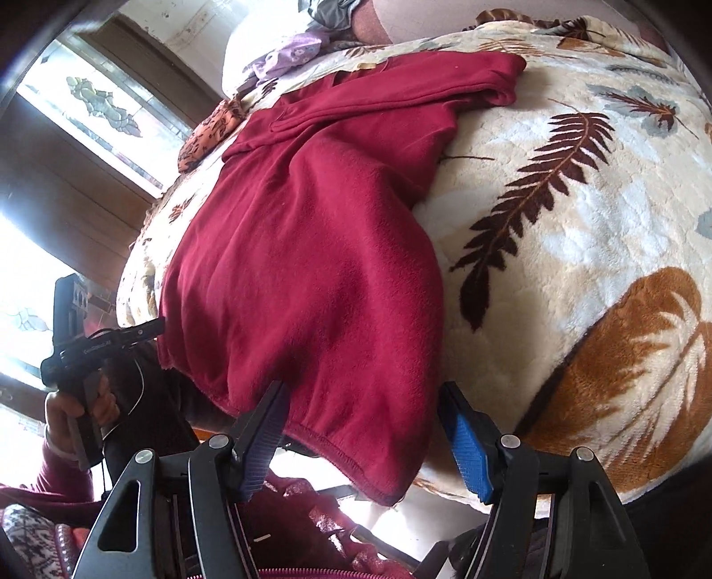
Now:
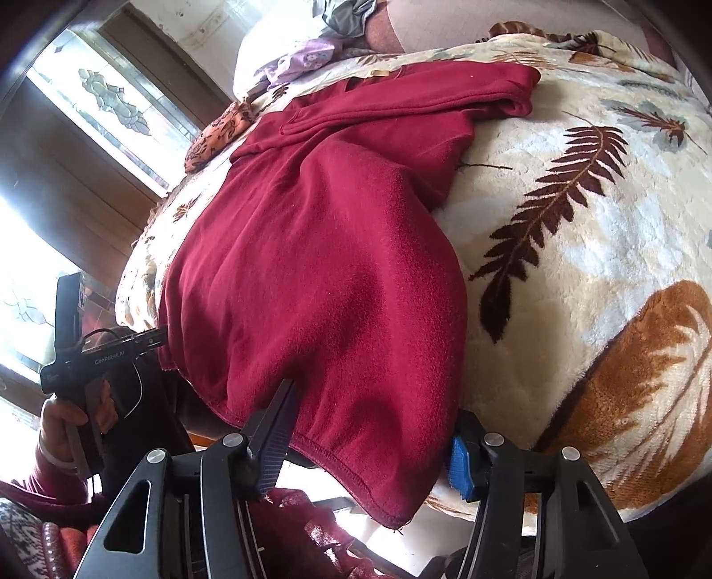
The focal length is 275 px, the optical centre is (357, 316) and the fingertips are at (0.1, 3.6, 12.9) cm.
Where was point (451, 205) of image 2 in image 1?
[432, 199]
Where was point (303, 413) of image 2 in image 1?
[299, 402]
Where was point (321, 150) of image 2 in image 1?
[308, 148]
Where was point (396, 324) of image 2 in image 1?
[380, 316]
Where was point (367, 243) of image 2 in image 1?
[352, 241]
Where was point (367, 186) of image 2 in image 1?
[350, 186]
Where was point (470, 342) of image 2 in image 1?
[450, 331]
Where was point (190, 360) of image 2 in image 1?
[192, 357]
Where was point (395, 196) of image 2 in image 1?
[374, 196]
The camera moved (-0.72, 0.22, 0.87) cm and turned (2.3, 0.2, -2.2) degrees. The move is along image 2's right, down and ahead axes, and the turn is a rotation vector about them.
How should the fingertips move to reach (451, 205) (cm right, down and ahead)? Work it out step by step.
In image 1: (432, 199)
Lens distortion: large, but it has little effect on this depth
Without the rotation = (432, 199) rotated by (-2.3, -0.2, 2.2) degrees = (434, 215)
Shift in x = 434 − 451 = -17 px
Pixels from centre = 434 − 357 = 77 px
Depth = (focal length × move right − pixels from centre × move ahead) ÷ shift = (275 × (-0.72) − 77 × 0.87) ÷ (-17) = (-198 − 66.99) ÷ (-17) = -264.99 ÷ (-17) = 15.6 cm
Right of the camera ≈ 5.9 cm
Down from the camera ≈ -7.0 cm
Offset = (right, down, depth) − fingertips = (5.9, -7.0, 15.6) − (0.1, 3.6, 12.9) = (5.8, -10.6, 2.7) cm
Between the fingers? no
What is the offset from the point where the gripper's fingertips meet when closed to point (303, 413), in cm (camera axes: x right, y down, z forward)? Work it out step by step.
In image 1: (299, 402)
Lens distortion: small
Without the rotation = (299, 402) rotated by (-2.3, -0.2, 2.2) degrees = (294, 412)
Shift in x = 294 − 303 = -9 px, too small to triangulate
Estimated depth ≈ 13.3 cm
Right of the camera ≈ -2.8 cm
Down from the camera ≈ 5.0 cm
Offset = (right, down, depth) − fingertips = (-2.8, 5.0, 13.3) − (0.1, 3.6, 12.9) = (-2.9, 1.4, 0.4) cm
Between the fingers? maybe
